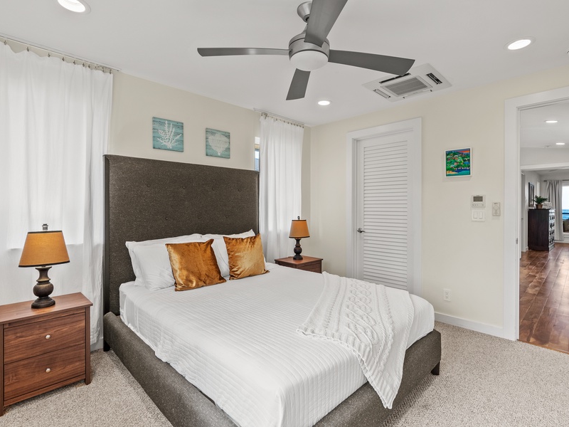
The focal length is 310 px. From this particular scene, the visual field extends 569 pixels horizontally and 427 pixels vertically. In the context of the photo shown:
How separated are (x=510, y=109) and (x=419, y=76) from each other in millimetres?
949

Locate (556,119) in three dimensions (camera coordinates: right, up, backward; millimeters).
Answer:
(3922, 1357, -4315)

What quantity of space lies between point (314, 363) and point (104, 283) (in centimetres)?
219

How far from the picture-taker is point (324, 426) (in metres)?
1.31

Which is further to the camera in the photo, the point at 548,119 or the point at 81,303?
the point at 548,119

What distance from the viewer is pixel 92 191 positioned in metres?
2.66

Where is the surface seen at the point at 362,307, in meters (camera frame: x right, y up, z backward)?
(0.52, -0.62, -2.03)

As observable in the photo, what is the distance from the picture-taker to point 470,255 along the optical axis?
10.4 ft

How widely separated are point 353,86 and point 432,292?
8.05ft

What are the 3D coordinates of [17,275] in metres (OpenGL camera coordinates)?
(-1.98, -0.46, -2.34)

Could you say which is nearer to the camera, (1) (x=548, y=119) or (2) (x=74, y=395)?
(2) (x=74, y=395)

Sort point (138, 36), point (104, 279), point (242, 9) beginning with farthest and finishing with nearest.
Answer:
1. point (104, 279)
2. point (138, 36)
3. point (242, 9)

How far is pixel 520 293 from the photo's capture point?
14.5 feet

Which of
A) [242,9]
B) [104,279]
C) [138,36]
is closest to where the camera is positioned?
[242,9]

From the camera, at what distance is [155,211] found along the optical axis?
9.65 ft

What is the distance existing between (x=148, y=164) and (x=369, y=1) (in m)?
2.23

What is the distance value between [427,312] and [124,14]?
2.88 m

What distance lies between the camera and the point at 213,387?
4.75 ft

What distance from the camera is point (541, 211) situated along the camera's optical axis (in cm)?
829

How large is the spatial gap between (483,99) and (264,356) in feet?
10.7

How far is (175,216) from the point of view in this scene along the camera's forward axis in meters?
3.08

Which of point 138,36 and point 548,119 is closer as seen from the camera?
point 138,36

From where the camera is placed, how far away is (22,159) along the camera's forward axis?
7.74 ft
